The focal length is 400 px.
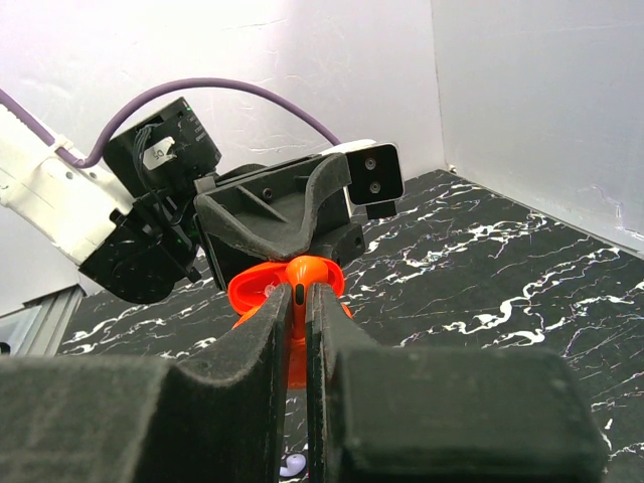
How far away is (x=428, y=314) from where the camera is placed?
0.45 metres

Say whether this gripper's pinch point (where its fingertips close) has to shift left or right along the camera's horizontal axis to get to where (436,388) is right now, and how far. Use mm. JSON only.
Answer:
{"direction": "right", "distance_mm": 17}

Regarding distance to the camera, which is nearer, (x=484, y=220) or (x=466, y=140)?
(x=484, y=220)

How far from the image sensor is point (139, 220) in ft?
0.98

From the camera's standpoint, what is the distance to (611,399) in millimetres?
314

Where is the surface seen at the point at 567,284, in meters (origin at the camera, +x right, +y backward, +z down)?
(0.272, -0.436, 0.043)

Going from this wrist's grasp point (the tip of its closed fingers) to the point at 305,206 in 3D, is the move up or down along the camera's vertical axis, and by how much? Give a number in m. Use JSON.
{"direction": "up", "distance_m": 0.036}

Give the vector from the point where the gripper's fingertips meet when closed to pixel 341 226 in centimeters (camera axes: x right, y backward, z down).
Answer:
(2.1, -12.3, -2.9)

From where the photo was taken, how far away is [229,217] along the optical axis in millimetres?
193

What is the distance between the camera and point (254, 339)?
0.09 metres

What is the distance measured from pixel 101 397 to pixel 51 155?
0.31 meters

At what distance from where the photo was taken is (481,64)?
0.63 meters

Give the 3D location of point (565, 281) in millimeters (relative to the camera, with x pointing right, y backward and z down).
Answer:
(272, -440, 40)

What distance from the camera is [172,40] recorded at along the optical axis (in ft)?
1.94

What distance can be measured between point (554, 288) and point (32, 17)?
74.8cm

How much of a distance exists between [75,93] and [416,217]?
21.68 inches

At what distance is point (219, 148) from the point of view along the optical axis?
673 mm

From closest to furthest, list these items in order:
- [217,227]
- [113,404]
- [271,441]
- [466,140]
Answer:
[113,404] < [271,441] < [217,227] < [466,140]

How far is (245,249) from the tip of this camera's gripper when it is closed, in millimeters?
48

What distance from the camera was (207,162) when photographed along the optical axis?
0.29 metres

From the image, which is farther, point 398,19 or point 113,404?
point 398,19

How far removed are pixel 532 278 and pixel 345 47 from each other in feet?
1.56

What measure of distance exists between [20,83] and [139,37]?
177 mm

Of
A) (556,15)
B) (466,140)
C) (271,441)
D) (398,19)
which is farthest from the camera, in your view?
(466,140)

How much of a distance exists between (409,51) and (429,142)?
17.5 centimetres

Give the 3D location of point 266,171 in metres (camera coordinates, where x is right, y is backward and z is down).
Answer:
(-0.035, -0.244, -0.046)

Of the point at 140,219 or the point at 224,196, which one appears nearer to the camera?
the point at 224,196
